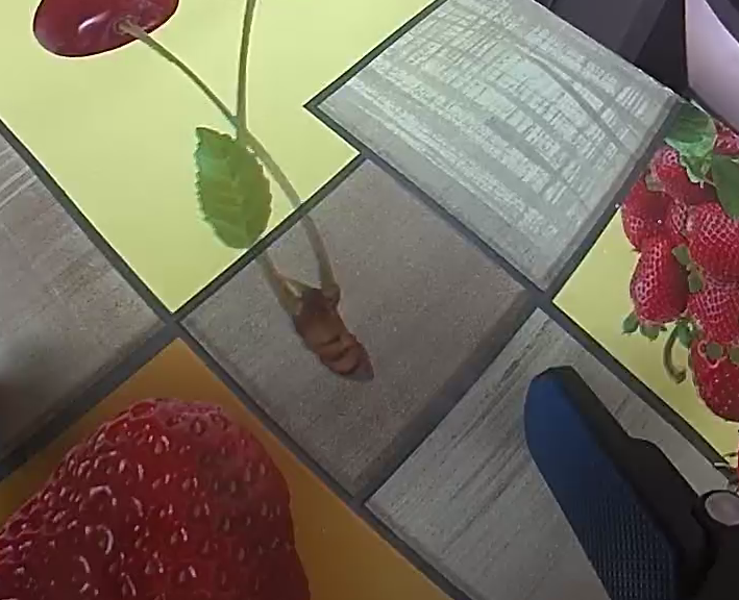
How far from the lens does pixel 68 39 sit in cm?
13.9

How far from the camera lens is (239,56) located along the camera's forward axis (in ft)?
0.46

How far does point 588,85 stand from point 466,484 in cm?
9.9

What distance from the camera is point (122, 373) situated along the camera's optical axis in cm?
11.0

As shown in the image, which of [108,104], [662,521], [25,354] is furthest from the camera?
[108,104]

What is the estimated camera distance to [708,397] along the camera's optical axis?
12.1 cm

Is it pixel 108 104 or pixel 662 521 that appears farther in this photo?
pixel 108 104

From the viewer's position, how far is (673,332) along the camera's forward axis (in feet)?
0.41

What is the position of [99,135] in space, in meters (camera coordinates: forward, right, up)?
(0.129, -0.059, 0.035)

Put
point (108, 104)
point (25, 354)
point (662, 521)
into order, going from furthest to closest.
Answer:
point (108, 104) > point (25, 354) > point (662, 521)

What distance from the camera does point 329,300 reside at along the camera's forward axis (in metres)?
0.12

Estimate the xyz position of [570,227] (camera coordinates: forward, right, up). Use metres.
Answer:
(0.133, 0.043, 0.014)

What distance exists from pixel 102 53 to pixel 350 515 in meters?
0.12

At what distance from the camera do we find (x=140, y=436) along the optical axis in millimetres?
106

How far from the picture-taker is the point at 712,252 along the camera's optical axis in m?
0.13

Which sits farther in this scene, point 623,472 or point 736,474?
point 736,474

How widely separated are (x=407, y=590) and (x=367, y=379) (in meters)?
0.04

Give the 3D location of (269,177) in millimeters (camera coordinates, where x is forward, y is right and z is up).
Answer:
(129, -20, 25)

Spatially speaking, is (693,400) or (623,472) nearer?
(623,472)

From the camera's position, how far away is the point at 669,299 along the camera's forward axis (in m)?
0.13

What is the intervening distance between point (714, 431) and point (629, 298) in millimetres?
34

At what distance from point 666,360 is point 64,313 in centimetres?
12.0
